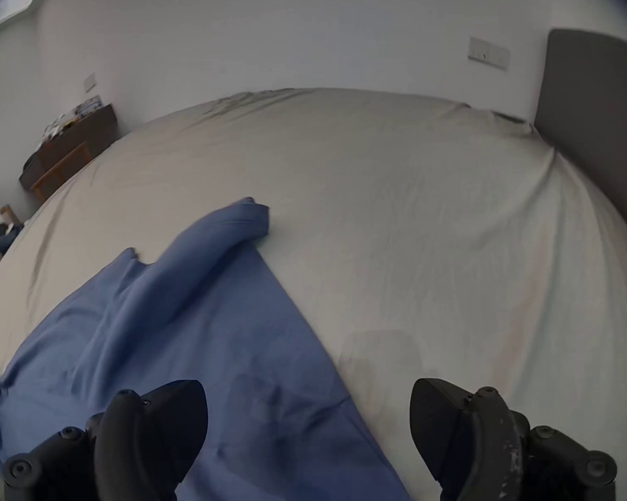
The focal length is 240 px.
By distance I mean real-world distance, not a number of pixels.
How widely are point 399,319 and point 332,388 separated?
0.06 meters

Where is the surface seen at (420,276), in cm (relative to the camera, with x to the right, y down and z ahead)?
(8.2, 1.9, 16.9)

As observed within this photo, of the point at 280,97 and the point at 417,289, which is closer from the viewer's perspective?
the point at 417,289

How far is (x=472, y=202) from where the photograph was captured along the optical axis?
233 millimetres

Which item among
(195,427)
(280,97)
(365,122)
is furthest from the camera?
(280,97)

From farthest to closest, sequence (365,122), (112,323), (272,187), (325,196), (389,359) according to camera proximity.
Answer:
(365,122) > (272,187) > (325,196) > (112,323) > (389,359)

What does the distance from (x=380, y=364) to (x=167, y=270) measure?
0.17 meters

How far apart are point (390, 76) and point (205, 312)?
1.00 meters

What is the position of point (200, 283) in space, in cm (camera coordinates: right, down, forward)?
(-9.2, 2.5, 17.7)

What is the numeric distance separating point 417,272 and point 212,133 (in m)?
0.56

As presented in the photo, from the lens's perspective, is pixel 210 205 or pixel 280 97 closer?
pixel 210 205

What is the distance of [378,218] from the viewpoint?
22.0 cm

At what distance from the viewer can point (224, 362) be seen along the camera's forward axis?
0.15 m

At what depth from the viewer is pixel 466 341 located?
12.8 cm

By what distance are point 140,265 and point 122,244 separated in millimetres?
74

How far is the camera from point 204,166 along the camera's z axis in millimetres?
356

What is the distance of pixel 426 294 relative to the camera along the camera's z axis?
0.16m

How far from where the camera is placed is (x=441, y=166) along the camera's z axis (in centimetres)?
29.7

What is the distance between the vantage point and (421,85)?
720mm

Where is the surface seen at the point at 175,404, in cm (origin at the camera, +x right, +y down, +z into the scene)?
(-6.1, 6.6, 7.6)

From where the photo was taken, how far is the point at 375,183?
26.7 centimetres

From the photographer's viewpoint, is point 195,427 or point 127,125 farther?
point 127,125

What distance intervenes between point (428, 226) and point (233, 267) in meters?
0.18
